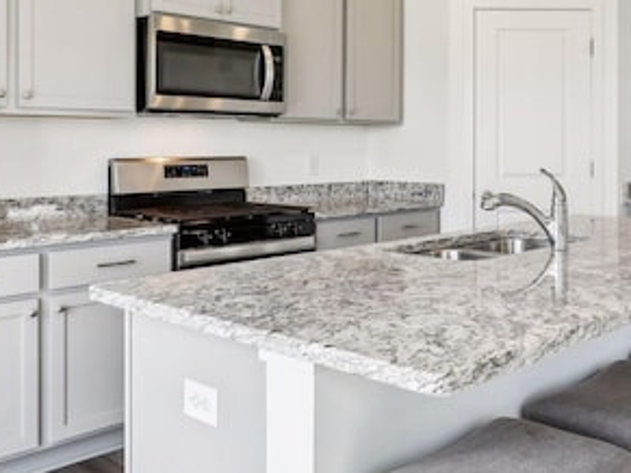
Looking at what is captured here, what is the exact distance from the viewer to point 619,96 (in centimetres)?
427

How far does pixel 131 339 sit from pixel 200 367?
0.24m

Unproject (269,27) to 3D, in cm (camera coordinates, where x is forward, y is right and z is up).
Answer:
(381, -22, 104)

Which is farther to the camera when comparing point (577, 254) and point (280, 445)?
point (577, 254)

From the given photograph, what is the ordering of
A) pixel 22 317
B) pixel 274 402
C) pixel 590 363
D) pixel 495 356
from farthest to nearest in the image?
pixel 22 317 > pixel 590 363 > pixel 274 402 > pixel 495 356

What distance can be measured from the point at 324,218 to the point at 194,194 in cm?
68

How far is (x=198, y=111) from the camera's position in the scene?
3601 millimetres

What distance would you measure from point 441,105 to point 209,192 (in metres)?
1.44

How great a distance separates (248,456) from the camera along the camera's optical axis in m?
1.56

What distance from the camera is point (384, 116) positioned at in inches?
179

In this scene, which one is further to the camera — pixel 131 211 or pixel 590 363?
pixel 131 211

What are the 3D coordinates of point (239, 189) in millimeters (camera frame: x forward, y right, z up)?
(4189, -392, 257)

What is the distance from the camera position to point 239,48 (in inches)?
146

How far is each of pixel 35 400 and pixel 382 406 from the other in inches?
76.6

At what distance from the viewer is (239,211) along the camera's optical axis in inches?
145

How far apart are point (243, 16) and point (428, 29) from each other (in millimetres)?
1273

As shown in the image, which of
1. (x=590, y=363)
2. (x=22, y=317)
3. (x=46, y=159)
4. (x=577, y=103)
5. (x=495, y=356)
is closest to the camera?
(x=495, y=356)

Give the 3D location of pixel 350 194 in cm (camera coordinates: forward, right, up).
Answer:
(481, 23, 27)

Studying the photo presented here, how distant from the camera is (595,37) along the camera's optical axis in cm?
426

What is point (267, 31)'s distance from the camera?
12.5 ft

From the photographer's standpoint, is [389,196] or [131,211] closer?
[131,211]

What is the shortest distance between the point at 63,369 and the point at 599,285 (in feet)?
6.98

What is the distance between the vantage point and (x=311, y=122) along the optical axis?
4.34 meters
